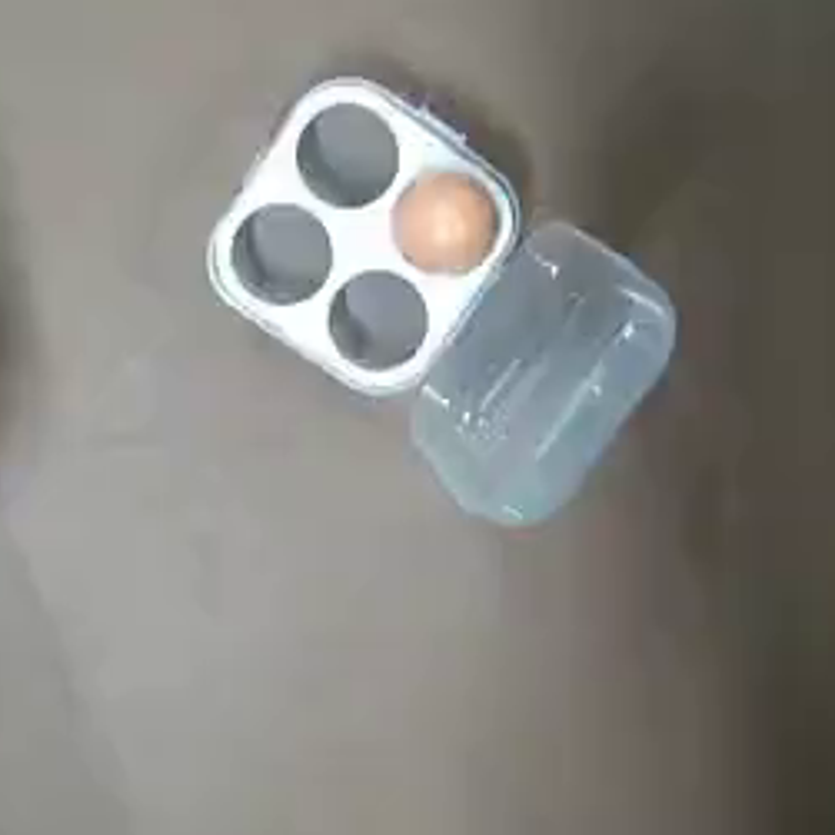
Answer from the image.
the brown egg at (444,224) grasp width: 4.0 cm.
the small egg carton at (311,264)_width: 10.1 cm.
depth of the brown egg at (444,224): 49.0 cm.
